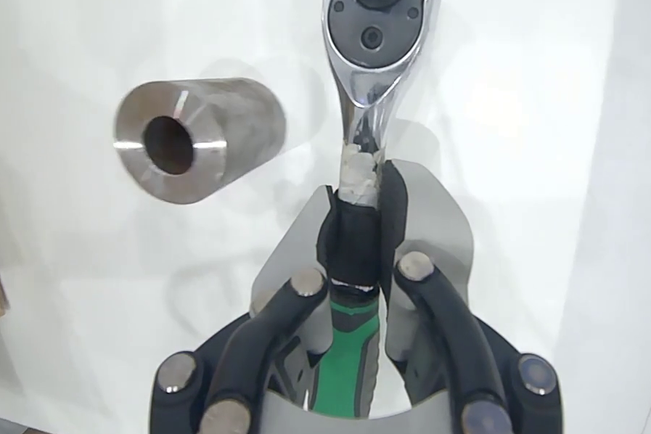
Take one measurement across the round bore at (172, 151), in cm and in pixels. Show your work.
Real size: about 1.9 cm
Edges: (155, 118), (183, 173)
Size in the image = sqrt((183 - 155)^2 + (173 - 118)^2) = 62 px
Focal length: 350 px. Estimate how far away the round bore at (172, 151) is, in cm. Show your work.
Depth = focal length * real size / size in the image = 350 * 1.9 / 62 = 10.7 cm
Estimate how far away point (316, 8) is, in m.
0.134
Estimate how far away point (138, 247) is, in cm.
18.3
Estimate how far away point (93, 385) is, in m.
0.225
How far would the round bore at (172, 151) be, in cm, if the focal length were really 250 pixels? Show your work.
Depth = focal length * real size / size in the image = 250 * 1.9 / 62 = 7.7 cm
